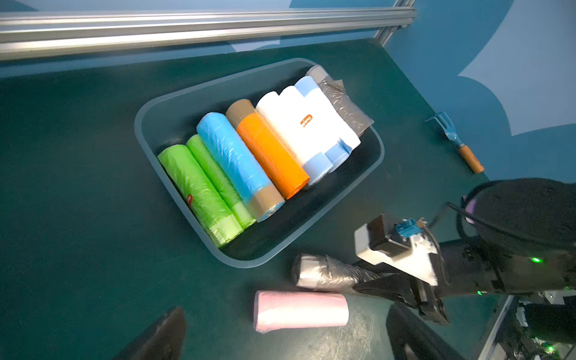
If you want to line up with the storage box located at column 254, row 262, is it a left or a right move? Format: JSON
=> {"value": "left"}
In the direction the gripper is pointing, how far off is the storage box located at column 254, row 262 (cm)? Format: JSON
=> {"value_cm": 11.1}
